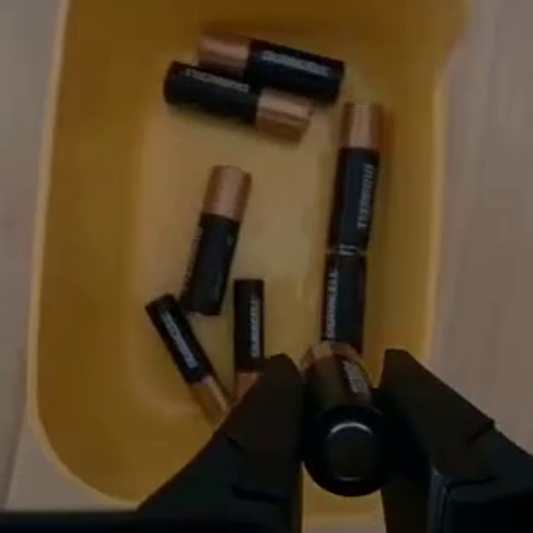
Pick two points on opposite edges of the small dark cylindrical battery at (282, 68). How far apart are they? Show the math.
Real size ≈ 4.7 cm
Endpoints: (200, 47), (340, 83)
Apparent size = √((340 − 200)² + (83 − 47)²) = 145 px
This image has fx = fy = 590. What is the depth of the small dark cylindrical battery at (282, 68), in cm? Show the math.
Depth = focal length × real size ÷ apparent size = 590 × 4.7 ÷ 145 = 19.1 cm
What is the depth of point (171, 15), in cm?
18.2
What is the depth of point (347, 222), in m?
0.189
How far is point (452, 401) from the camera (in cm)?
8.2
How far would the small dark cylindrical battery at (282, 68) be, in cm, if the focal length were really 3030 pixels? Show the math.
Depth = focal length × real size ÷ apparent size = 3030 × 4.7 ÷ 145 = 98.2 cm
